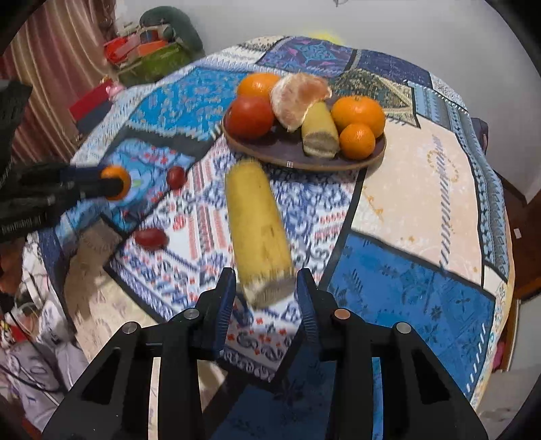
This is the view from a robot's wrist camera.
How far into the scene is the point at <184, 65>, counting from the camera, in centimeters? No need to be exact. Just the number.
115

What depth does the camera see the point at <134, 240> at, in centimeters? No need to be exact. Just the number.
17

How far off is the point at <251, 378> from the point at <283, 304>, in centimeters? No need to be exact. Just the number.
6

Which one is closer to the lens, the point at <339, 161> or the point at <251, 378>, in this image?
point at <251, 378>

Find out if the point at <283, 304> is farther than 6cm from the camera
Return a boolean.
True

